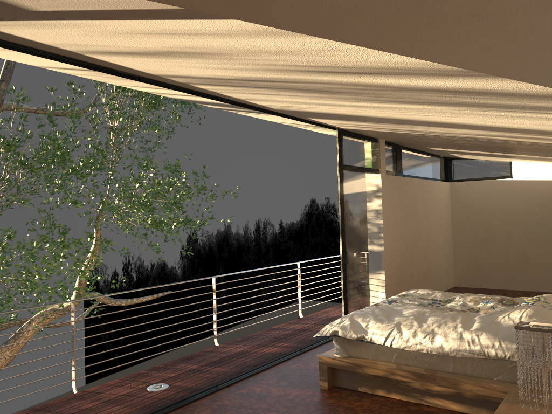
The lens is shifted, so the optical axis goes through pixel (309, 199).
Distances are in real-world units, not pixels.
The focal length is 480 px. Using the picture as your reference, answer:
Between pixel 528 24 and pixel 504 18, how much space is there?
0.40ft

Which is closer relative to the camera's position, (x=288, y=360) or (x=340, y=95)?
(x=340, y=95)

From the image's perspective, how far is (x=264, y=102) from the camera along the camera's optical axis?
4169 millimetres

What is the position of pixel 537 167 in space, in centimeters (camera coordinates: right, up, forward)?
(394, 56, 822)

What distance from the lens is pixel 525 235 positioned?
8.32m

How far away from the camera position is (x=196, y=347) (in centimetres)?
3232

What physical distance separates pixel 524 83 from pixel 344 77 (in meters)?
0.98

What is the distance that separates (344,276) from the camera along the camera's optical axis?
573 cm

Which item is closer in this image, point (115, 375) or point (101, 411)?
point (101, 411)

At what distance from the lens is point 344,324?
392 cm

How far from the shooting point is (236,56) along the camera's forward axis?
2.55 metres

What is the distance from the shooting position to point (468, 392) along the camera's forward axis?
132 inches

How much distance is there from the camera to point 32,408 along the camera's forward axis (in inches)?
145

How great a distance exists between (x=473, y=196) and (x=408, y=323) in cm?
571

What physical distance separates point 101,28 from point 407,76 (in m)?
1.58

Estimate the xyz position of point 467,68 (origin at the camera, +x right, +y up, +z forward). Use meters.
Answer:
(0.78, 0.64, 2.33)

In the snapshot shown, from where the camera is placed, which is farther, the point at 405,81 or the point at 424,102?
the point at 424,102

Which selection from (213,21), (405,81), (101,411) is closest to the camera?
(213,21)

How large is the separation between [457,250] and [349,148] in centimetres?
411

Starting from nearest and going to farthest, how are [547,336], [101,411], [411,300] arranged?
[547,336]
[101,411]
[411,300]

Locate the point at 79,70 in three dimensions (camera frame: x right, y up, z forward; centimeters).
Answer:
(-171, 96, 355)

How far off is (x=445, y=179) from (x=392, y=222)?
2.75 metres

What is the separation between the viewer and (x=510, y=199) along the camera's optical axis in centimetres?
847
